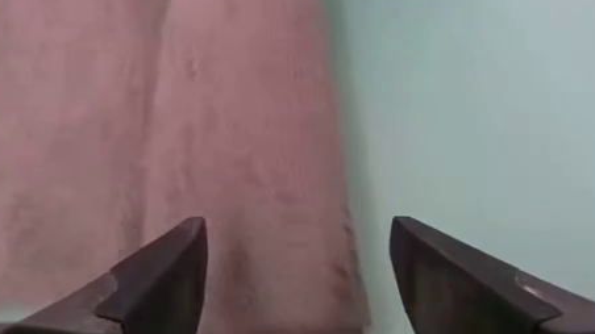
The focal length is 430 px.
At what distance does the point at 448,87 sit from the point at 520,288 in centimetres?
12.7

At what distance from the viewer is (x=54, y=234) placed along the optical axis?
0.17 meters

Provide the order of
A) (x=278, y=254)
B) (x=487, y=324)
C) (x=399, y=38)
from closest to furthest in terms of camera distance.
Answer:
1. (x=487, y=324)
2. (x=278, y=254)
3. (x=399, y=38)

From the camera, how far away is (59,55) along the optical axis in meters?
0.22

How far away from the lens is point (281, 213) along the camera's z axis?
5.98 inches

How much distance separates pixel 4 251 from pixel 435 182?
0.18m

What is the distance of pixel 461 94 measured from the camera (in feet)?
0.59

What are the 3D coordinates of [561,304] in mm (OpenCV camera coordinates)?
(39, 20, 66)

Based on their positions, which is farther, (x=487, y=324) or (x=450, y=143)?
(x=450, y=143)

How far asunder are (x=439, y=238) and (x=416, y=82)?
109 millimetres

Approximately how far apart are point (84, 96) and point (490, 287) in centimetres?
19.8

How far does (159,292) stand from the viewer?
2.73 inches

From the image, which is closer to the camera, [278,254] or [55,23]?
[278,254]

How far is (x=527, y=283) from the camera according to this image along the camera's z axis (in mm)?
73

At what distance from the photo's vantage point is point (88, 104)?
20.0 cm

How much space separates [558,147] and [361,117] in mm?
72

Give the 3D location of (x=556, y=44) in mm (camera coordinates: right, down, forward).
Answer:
(106, -51, 184)

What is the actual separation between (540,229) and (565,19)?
3.83 inches

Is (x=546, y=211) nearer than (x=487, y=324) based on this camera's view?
No

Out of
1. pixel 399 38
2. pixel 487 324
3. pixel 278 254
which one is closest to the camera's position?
pixel 487 324

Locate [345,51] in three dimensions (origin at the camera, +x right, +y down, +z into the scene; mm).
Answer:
(22, -54, 201)

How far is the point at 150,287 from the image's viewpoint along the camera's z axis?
6.7 centimetres

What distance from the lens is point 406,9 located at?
208 millimetres
